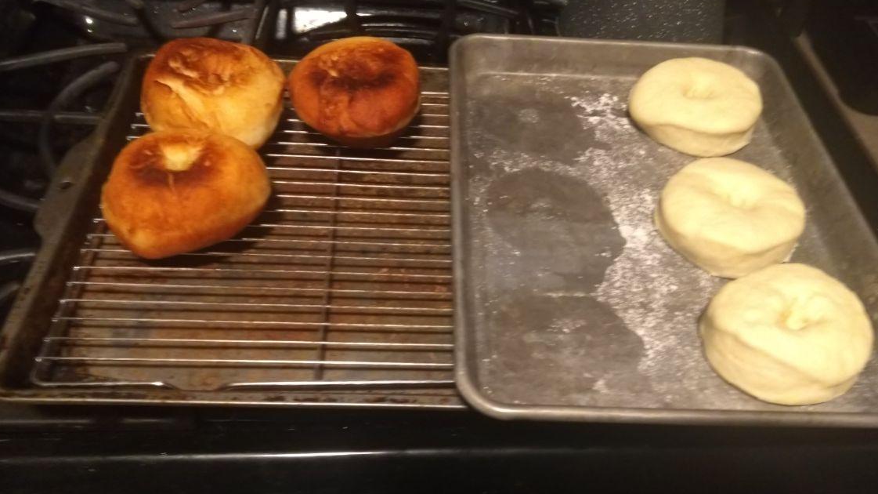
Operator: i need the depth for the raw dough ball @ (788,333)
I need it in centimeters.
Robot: It's about 55.1 centimeters away.
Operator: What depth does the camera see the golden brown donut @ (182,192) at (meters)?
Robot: I'd estimate 0.568 meters.
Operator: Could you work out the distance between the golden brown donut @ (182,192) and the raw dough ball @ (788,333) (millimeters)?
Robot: Just about 410 millimeters.
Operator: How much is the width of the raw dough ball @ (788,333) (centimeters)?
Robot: The raw dough ball @ (788,333): about 11.2 centimeters.
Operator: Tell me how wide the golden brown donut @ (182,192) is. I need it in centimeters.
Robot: Best guess: 11.3 centimeters.
